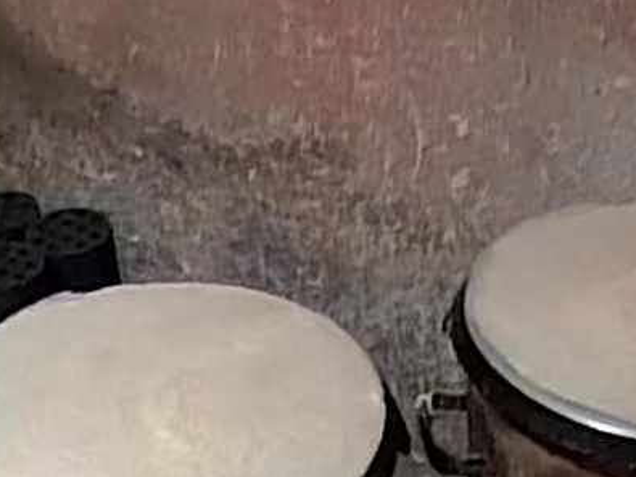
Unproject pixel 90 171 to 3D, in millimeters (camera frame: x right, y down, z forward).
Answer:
(-352, -104, 1811)

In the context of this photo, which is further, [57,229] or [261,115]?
[261,115]

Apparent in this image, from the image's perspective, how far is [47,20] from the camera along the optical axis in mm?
1648

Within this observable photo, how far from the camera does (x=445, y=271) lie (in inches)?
68.19

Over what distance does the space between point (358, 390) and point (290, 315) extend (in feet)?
0.444

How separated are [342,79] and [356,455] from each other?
82.5 centimetres

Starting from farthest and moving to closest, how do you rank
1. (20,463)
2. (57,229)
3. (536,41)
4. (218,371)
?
1. (536,41)
2. (57,229)
3. (218,371)
4. (20,463)

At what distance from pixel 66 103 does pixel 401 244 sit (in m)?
0.542

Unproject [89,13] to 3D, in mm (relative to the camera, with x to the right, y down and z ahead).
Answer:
(-322, -317, 1649)

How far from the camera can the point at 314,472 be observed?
85.6 centimetres

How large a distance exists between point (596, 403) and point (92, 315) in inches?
17.71

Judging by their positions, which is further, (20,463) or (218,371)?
(218,371)

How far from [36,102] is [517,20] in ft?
2.391

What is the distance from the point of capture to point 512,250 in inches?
43.49

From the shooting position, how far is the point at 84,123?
175.7 centimetres

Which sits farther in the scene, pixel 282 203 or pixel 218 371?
pixel 282 203

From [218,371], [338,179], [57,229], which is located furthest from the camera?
[338,179]

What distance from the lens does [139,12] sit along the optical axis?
5.352ft

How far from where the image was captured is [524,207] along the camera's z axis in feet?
5.401

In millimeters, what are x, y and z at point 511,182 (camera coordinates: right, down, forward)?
(278, -80, 1636)

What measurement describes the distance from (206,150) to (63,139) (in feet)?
0.776

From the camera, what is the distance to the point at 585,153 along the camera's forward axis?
159.0 cm

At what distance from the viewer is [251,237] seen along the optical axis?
5.829 ft
